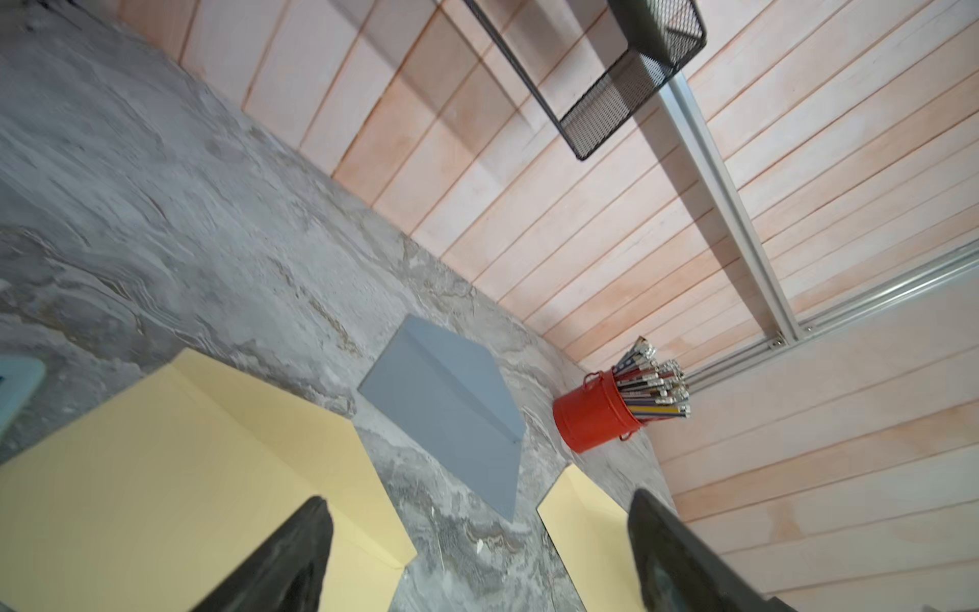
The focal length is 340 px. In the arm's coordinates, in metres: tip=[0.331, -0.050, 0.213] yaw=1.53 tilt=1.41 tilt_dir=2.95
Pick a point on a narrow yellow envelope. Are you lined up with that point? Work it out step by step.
Narrow yellow envelope: pixel (583, 517)
Spot straight below the gripper: below the picture
Error right in the picture ≈ 0.372 m
Error up in the picture ≈ 0.155 m
Picture right, in the arm's axes = (cos(yaw), sin(yaw)) = (cos(1.53), sin(1.53)) = (0.041, 0.999)
Picture up, in the arm's axes = (-sin(yaw), cos(yaw)) = (-0.999, 0.041)
Move = error right × picture right + error up × picture up = 0.372 × (0.041, 0.999) + 0.155 × (-0.999, 0.041) = (-0.140, 0.378) m
Goal = tip + move = (0.331, -0.050) + (-0.140, 0.378) = (0.191, 0.328) m
Length of the move = √((-0.140)² + 0.378²) = 0.403 m
Lined up (within 0.02 m)? 0.403 ≥ 0.02, so no
